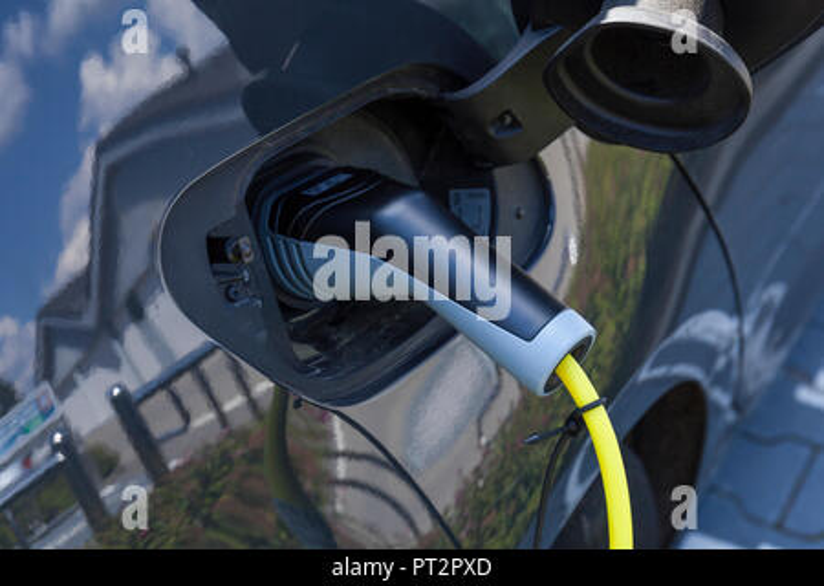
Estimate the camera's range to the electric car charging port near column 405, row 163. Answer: About 84.9 cm.
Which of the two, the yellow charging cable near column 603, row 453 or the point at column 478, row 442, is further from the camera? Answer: The point at column 478, row 442.
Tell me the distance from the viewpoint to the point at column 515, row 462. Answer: About 93.5 cm.
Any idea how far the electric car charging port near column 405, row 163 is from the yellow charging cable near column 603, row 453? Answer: About 21.5 cm.
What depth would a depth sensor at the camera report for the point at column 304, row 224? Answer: About 78.5 cm.
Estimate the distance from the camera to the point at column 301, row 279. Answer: About 78.5 cm.
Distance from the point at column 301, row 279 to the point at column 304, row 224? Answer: About 3.1 cm.
